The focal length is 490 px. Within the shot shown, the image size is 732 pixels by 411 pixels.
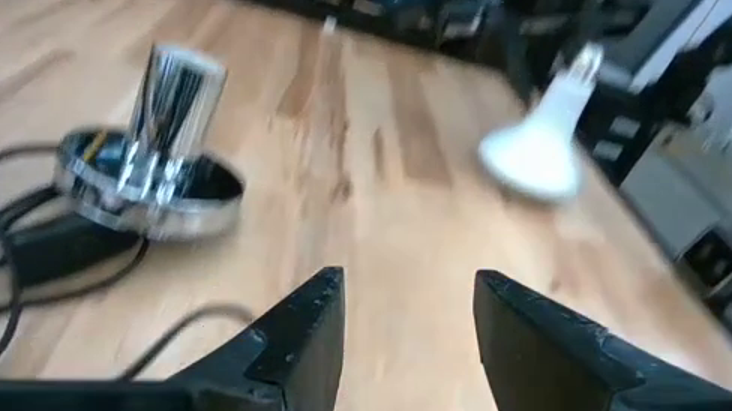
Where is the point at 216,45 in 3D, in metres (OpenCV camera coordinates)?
(-0.156, -0.166, 0.500)

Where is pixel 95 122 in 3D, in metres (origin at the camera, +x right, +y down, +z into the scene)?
(-0.188, -0.058, 0.329)

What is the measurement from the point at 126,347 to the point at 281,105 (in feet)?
0.907

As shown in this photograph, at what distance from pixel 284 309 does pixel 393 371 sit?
0.171 meters

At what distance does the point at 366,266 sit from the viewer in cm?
29.5

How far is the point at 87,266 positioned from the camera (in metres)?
0.227

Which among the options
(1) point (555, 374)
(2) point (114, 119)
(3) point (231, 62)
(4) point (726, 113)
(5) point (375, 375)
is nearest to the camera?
(1) point (555, 374)

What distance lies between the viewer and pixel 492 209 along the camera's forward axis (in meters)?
0.399

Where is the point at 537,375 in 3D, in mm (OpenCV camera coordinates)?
(26, 25, 73)

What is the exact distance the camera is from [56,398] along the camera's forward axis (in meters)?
0.035

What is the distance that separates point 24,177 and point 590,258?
388mm

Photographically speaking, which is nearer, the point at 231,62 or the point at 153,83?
the point at 153,83

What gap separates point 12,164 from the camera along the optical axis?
272 millimetres

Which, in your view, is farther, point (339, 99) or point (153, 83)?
point (339, 99)

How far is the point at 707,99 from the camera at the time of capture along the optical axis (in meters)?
0.773

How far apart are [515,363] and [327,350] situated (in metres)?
0.032

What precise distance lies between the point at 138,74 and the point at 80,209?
0.214 meters

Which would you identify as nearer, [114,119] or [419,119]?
[114,119]

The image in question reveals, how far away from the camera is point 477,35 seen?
0.436 metres

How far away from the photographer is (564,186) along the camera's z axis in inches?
16.60

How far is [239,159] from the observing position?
34.6 cm

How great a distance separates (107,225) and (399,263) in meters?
0.168

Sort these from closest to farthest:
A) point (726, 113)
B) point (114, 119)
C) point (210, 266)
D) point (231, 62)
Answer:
point (210, 266) → point (114, 119) → point (231, 62) → point (726, 113)
